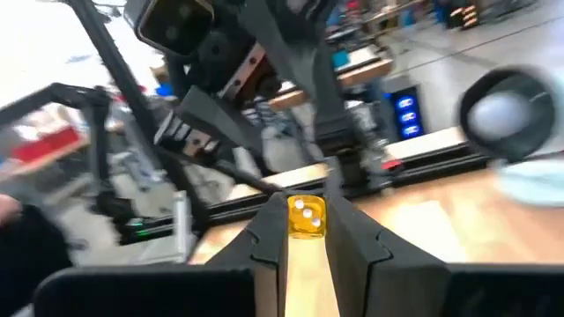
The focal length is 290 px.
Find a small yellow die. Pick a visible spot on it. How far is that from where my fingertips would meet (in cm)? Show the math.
Where the fingertips would meet: at (309, 206), depth ~ 10.9 cm
Small yellow die: at (306, 217), depth ~ 9.1 cm
Forward = object depth - fingertip depth = 9.1 - 10.9 = -1.8 cm
Right of the fingertips ~ -0.3 cm
Down from the fingertips ~ 0.0 cm
Distance = sqrt(forward**2 + right**2 + down**2) = sqrt((-1.8)**2 + (-0.3)**2 + 0.0**2) = 1.8 cm
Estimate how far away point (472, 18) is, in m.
4.150
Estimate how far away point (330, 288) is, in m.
0.383
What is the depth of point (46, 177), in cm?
304.9
